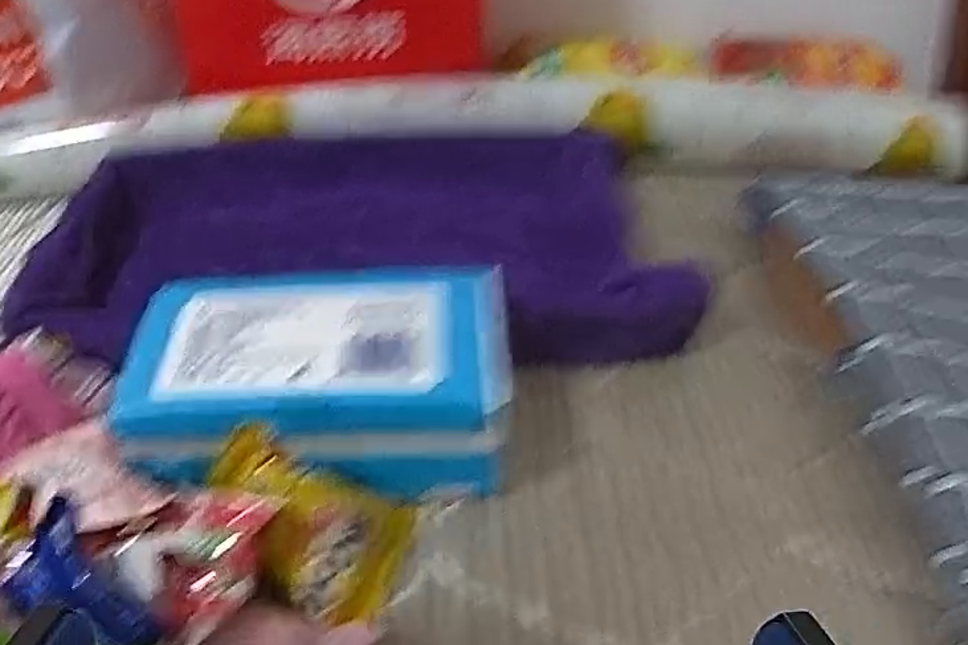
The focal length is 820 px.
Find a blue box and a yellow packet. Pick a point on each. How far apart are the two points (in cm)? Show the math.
Blue box: pixel (380, 372), depth ~ 31.4 cm
Yellow packet: pixel (337, 539), depth ~ 29.1 cm
Offset in the image plane ~ 6.2 cm
Depth offset = 31.4 - 29.1 = 2.3 cm
Total distance = sqrt(offset in the image plane**2 + depth offset**2) = sqrt(6.2**2 + 2.3**2) = 6.6 cm
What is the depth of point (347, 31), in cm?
54.4
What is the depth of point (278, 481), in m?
0.286
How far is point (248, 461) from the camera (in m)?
0.290
